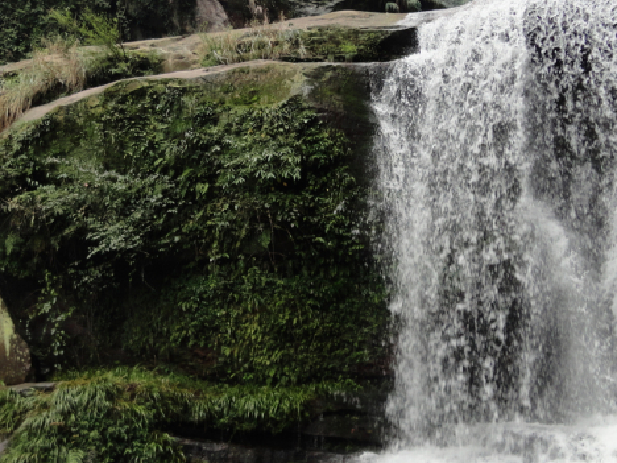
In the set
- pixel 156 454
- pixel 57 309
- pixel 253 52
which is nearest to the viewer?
pixel 156 454

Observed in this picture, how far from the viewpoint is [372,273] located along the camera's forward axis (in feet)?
24.7

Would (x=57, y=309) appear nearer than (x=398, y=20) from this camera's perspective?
Yes

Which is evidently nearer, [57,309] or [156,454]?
[156,454]

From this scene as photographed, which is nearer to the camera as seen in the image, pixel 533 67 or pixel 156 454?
pixel 156 454

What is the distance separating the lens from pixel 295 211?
7477 mm

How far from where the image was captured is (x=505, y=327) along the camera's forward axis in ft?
24.1

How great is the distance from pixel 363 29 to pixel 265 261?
3.89 meters

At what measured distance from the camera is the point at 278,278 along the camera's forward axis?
746cm

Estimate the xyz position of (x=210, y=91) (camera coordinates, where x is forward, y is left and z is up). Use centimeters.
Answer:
(819, 111, 156)

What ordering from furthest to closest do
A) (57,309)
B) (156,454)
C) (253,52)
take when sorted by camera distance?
(253,52)
(57,309)
(156,454)

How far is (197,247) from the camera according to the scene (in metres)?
7.54

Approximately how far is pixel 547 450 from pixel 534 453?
103 mm

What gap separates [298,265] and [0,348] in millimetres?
3296

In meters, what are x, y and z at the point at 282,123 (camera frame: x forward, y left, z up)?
(7.76, 0.29, 1.12)

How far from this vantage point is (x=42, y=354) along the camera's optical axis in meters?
7.61

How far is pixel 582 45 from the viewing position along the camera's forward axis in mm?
8082

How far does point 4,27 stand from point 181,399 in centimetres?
1147

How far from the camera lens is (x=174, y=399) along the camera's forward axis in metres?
6.87

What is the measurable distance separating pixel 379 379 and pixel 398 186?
193 cm

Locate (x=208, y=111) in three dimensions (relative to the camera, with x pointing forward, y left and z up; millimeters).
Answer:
(8003, 1097, 1310)

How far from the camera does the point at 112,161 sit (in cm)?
802

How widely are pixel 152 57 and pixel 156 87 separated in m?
2.29
